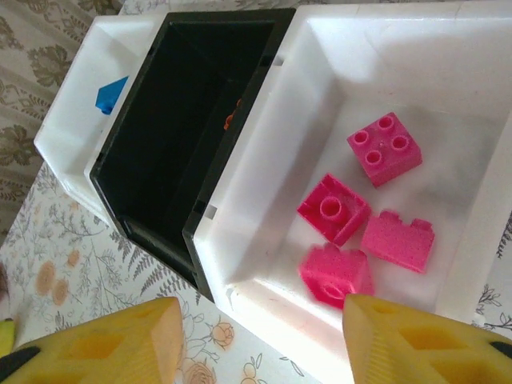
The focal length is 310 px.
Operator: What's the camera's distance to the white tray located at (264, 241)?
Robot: 197 mm.
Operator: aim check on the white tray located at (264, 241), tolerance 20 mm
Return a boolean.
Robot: False
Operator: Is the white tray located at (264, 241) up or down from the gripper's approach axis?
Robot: Down.
